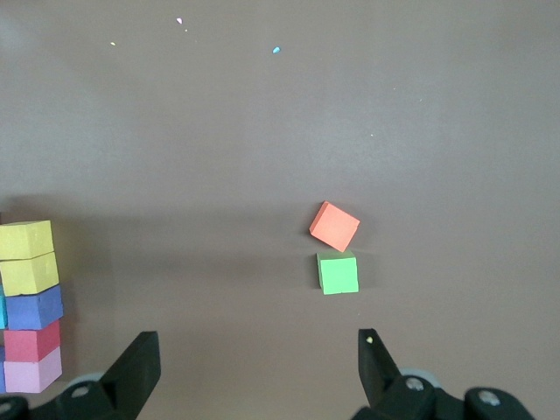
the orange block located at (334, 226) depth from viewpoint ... 549 millimeters
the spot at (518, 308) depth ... 612 millimeters
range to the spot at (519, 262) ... 602 millimeters
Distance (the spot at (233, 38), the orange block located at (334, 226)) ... 365 millimeters
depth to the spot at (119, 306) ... 646 millimeters
